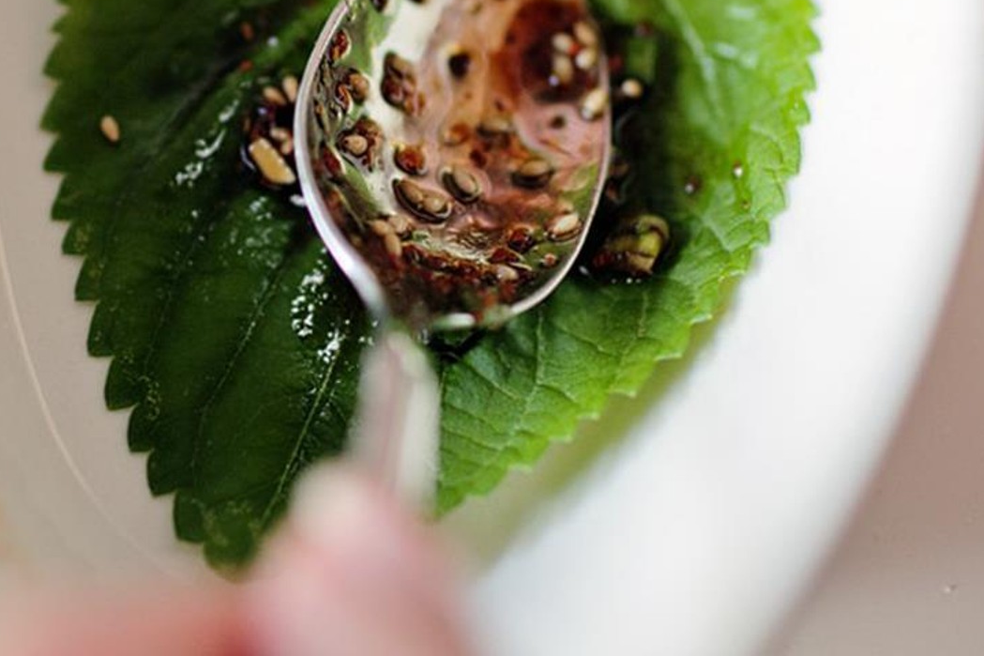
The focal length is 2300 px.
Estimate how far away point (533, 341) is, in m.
0.259
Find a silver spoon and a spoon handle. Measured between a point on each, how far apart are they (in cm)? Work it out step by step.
Silver spoon: at (449, 157), depth ≈ 26.1 cm
Spoon handle: at (399, 417), depth ≈ 24.1 cm
Gap across the image ≈ 2.8 cm
Depth gap = 26.1 - 24.1 = 2.0 cm
Total distance = √(gap across the image² + depth gap²) = √(2.8² + 2.0²) = 3.4 cm
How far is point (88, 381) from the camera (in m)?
0.259
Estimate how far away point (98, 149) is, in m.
0.266
